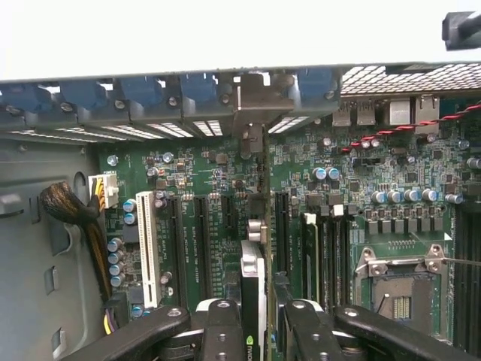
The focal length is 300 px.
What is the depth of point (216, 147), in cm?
22.4
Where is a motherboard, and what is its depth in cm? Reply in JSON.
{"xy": [361, 207], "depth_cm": 23.1}
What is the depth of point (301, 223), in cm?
22.8
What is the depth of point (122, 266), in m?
0.23
